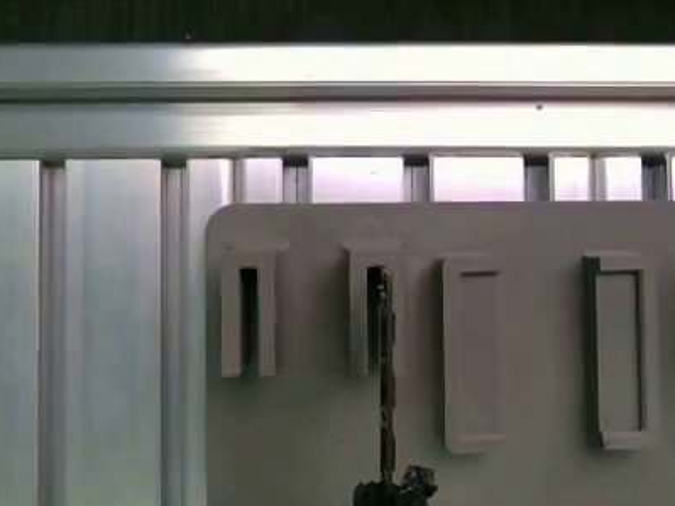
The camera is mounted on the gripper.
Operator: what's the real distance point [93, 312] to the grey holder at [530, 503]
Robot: approximately 15.1 cm
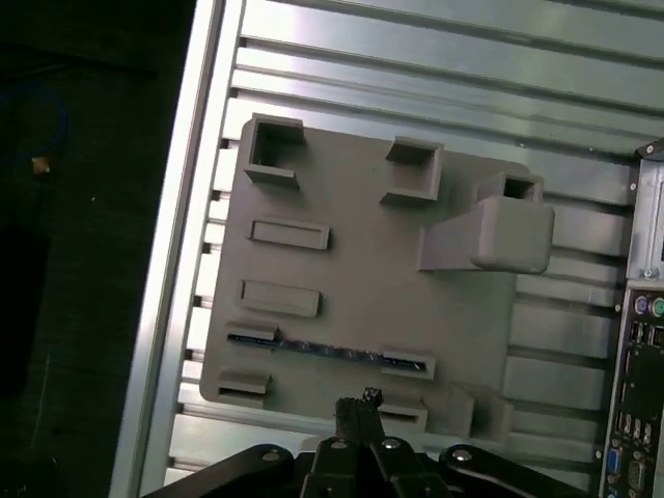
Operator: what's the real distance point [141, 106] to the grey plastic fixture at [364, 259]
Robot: approximately 106.1 cm
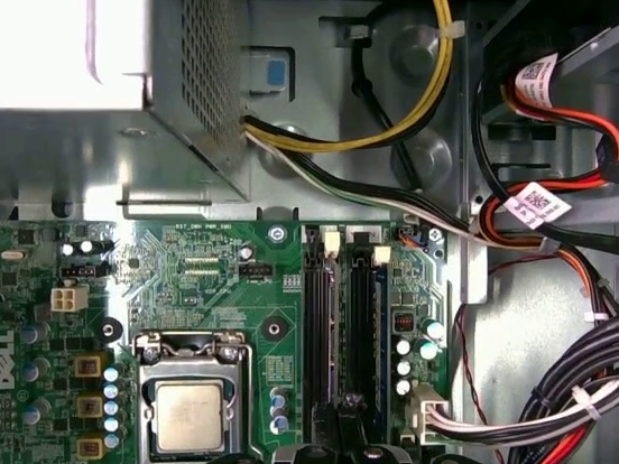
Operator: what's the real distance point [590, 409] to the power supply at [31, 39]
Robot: approximately 18.3 cm
